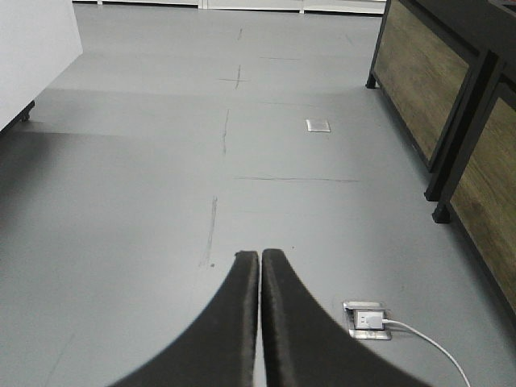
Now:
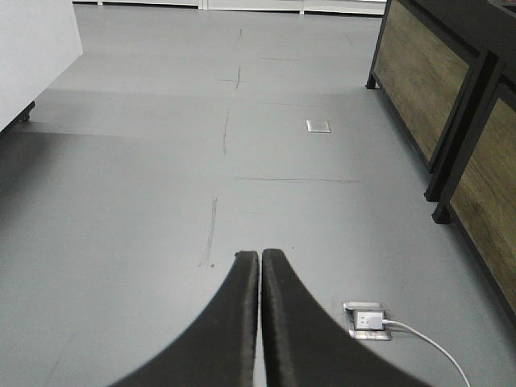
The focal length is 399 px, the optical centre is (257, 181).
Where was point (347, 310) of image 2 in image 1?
[347, 310]
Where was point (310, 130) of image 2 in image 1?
[310, 129]
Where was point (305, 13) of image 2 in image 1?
[305, 12]
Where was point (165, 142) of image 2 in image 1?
[165, 141]
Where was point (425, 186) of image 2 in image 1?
[425, 186]
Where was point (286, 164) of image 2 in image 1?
[286, 163]
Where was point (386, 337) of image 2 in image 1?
[386, 337]
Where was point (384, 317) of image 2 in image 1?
[384, 316]
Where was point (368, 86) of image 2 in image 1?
[368, 86]
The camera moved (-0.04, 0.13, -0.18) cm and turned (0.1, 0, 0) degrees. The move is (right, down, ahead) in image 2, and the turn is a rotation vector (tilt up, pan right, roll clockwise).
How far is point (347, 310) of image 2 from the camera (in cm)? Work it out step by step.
Match in image 1: (347, 310)
Lens distortion: small
With the camera's turn undone = (347, 310) rotated by (-0.1, 0, 0) degrees = (347, 311)
Disparity in y = 311 - 310 = 1 px, too small to triangulate
Depth by eye: about 118.2 cm
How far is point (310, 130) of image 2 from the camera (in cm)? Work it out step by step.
Match in image 1: (310, 129)
Lens distortion: small
With the camera's turn undone = (310, 129) rotated by (-0.1, 0, 0) degrees = (310, 130)
Disparity in x = 310 - 310 = 0 px, too small to triangulate
Depth by eye: about 204.3 cm
